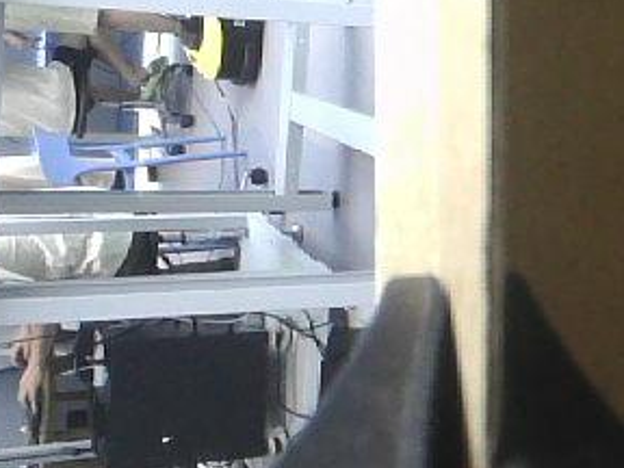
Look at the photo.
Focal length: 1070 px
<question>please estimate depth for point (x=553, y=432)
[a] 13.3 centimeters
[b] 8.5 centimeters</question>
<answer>[b] 8.5 centimeters</answer>
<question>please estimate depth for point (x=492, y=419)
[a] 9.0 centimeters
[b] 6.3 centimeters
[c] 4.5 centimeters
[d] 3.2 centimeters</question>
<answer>[a] 9.0 centimeters</answer>
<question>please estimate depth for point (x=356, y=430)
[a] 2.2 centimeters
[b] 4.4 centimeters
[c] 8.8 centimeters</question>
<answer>[c] 8.8 centimeters</answer>
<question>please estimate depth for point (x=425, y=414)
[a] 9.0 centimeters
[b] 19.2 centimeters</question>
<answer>[a] 9.0 centimeters</answer>
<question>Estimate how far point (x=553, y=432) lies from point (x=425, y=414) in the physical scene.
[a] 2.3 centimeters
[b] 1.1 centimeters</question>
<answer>[b] 1.1 centimeters</answer>
